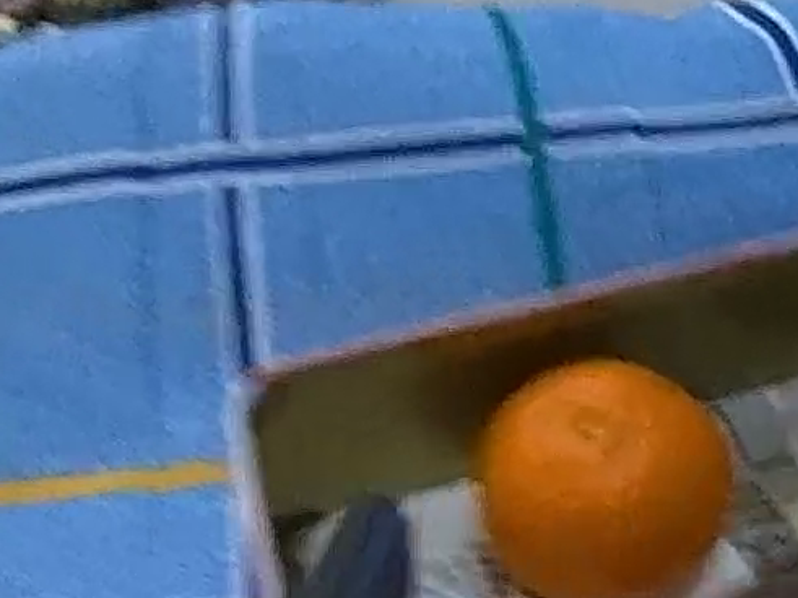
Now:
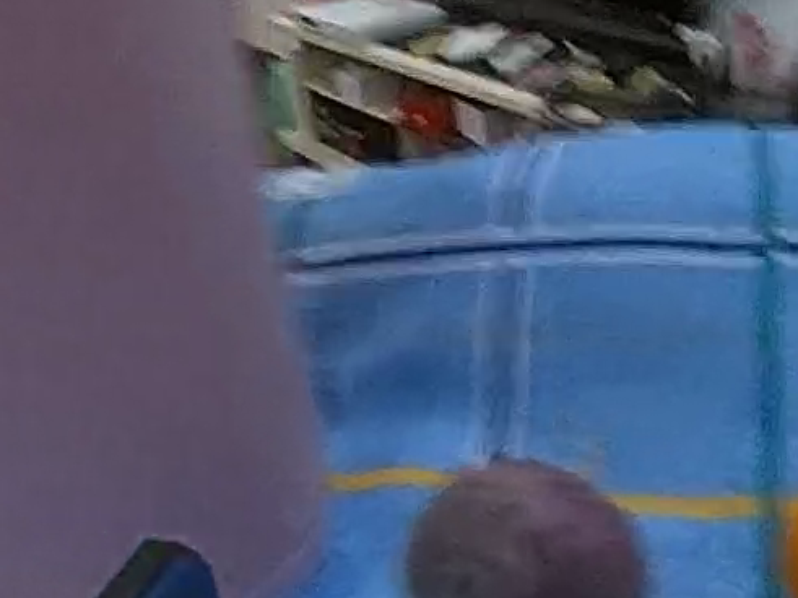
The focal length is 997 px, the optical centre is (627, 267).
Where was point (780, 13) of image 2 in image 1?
out of view
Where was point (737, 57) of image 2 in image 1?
out of view
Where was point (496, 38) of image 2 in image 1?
out of view
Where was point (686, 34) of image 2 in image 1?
out of view
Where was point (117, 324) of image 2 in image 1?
out of view
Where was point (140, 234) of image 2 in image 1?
out of view
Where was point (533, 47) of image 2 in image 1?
out of view
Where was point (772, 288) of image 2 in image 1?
out of view
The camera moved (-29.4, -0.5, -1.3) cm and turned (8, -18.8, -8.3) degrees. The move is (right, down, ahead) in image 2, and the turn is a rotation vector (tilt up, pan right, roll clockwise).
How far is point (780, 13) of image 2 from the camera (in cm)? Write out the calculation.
Match in image 1: out of view, so can't triangulate
Estimated depth: about 170.4 cm
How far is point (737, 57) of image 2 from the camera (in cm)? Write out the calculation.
Match in image 1: out of view, so can't triangulate
Estimated depth: about 158.6 cm
